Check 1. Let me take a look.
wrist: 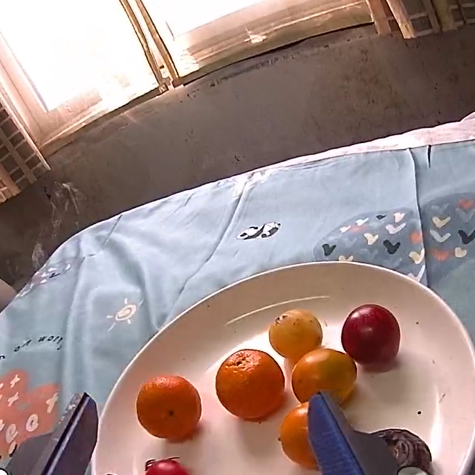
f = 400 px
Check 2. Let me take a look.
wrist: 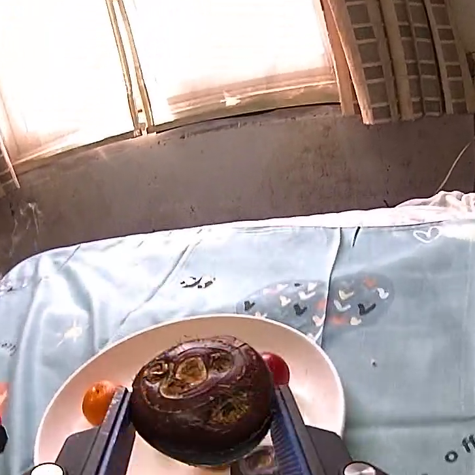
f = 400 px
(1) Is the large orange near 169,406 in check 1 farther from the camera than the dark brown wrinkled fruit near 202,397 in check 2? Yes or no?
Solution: Yes
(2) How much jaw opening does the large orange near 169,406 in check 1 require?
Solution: 4.7 cm
